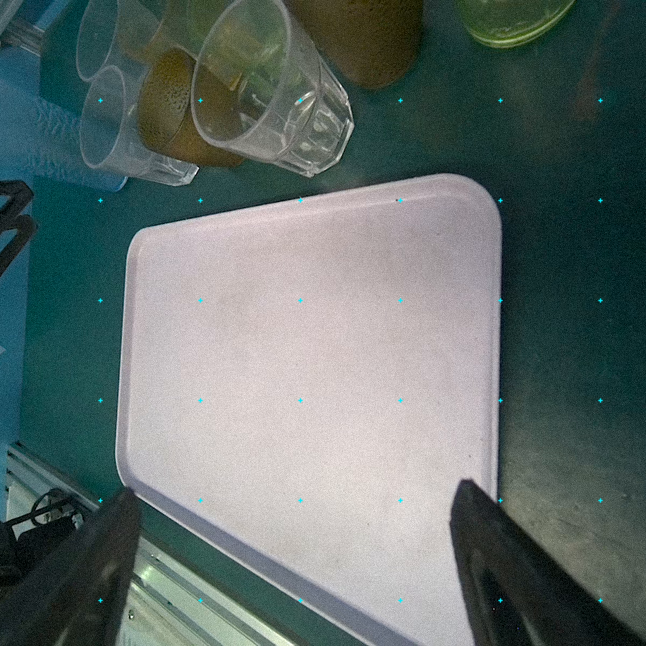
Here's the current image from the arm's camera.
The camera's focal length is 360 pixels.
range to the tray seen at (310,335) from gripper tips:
18.4cm
